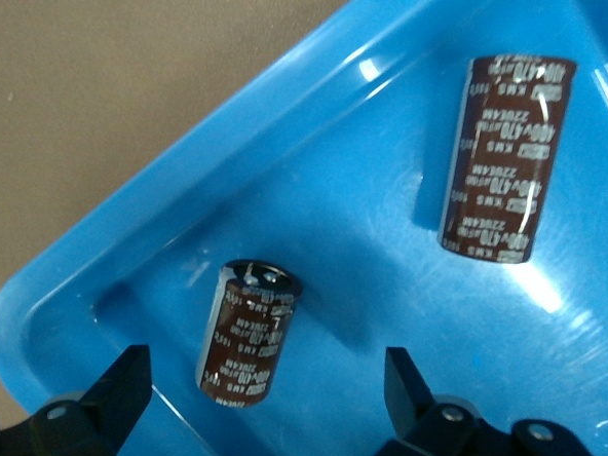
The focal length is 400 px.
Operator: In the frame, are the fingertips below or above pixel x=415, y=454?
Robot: The fingertips appear above pixel x=415, y=454 in the frame.
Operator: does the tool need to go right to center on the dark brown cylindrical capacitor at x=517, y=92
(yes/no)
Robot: yes
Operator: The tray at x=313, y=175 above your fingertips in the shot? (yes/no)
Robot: Yes.
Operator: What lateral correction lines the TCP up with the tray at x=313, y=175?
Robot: In the left-right direction, the tray at x=313, y=175 is displaced from the claw by 1.8 cm right.
